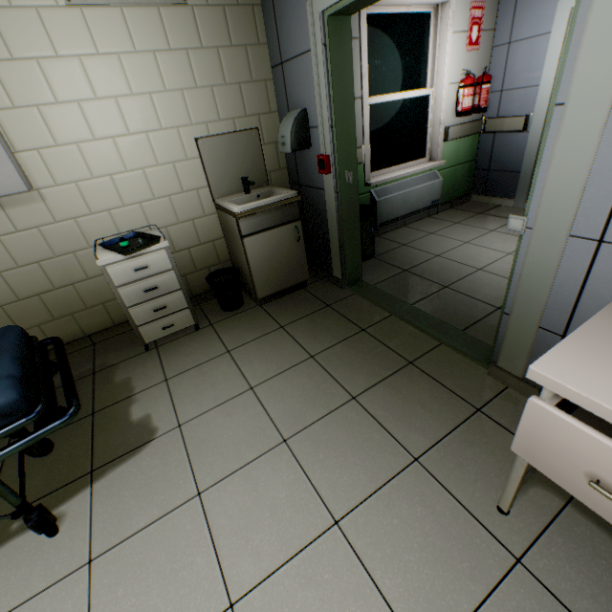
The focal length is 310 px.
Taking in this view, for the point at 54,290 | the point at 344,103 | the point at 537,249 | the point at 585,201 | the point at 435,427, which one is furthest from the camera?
the point at 54,290

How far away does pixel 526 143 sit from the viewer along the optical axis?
400cm

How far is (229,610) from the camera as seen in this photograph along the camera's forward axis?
1171 millimetres

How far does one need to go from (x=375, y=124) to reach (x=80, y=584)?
447 centimetres

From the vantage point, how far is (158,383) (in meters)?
2.30

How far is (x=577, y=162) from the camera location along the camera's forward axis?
3.93 feet

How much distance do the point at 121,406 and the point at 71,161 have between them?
6.12 ft

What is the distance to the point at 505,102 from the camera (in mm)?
4047

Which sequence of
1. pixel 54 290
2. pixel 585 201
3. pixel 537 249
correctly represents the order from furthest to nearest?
pixel 54 290, pixel 537 249, pixel 585 201

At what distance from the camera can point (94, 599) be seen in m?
1.26

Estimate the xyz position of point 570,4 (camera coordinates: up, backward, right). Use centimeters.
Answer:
(316, -321, 277)

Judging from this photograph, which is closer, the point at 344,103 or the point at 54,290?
the point at 344,103

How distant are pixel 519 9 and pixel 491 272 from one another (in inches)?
129

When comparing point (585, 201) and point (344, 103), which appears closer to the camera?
point (585, 201)

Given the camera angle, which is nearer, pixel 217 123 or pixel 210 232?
pixel 217 123

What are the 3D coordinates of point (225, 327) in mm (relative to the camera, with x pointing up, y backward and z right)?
(-198, -2816, -744)

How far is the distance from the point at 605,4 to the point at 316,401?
2.06 m

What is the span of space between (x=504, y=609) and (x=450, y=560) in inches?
7.6

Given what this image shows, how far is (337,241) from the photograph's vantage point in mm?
2881

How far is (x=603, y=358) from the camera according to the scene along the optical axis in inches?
34.2

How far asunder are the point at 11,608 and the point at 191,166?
9.50ft

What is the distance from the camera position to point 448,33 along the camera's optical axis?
11.5ft

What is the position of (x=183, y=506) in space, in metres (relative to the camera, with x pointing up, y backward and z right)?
(-1.00, -1.52, -0.61)
